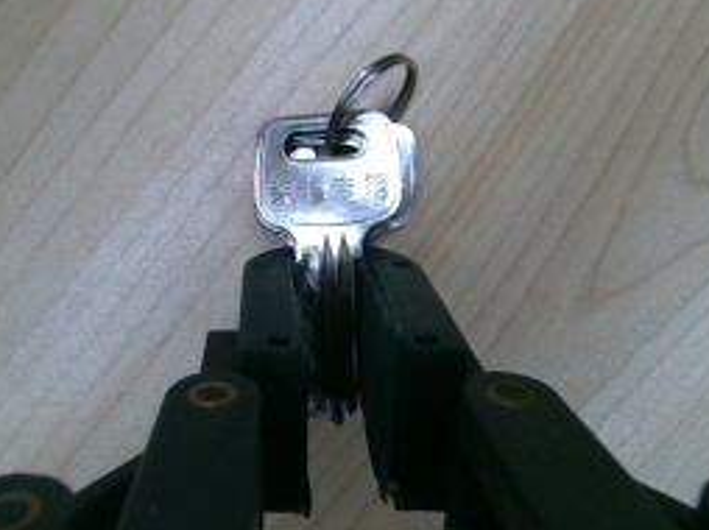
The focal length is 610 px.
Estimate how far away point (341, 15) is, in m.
0.11
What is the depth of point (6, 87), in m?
0.12
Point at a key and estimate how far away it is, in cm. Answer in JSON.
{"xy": [333, 188], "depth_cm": 9.1}
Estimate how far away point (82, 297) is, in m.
0.12
